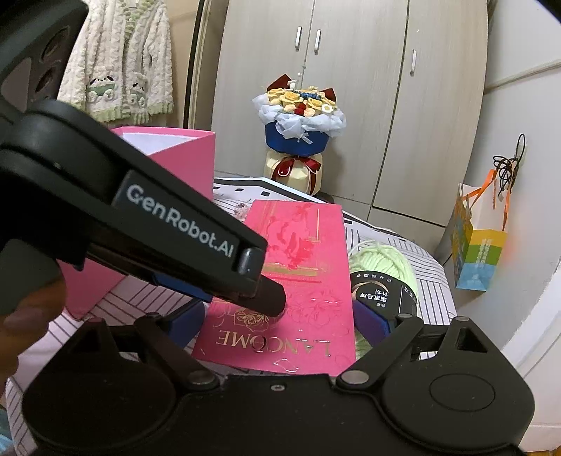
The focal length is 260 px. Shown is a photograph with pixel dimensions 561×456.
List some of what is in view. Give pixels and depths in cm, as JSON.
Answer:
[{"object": "tall pink box", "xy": [169, 154], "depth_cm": 25.3}, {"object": "light green yarn ball", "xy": [382, 262], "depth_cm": 20.0}, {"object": "colourful paper bag", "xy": [477, 252], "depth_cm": 49.9}, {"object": "flower bouquet", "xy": [302, 132], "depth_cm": 66.9}]

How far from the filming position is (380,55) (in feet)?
2.290

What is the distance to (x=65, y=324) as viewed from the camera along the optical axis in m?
0.165

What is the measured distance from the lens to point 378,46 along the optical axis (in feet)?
2.234

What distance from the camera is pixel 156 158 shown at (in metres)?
0.234

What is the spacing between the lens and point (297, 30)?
0.725 metres

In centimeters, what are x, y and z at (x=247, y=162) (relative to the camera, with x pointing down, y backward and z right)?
(-32.6, -102.0, -12.0)

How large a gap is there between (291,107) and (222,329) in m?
0.662

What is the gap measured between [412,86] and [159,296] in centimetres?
98.3

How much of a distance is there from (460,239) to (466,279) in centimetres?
10.6

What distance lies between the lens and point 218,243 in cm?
6.5

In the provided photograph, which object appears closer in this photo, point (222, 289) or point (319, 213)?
point (222, 289)

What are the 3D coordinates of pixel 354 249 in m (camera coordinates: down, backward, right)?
(0.009, -0.346, 0.106)

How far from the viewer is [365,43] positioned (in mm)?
690

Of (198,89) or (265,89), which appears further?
(198,89)

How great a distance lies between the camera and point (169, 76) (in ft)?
3.038

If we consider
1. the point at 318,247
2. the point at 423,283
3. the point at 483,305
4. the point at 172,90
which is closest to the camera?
the point at 318,247

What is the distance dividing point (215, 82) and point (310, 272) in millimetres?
1116
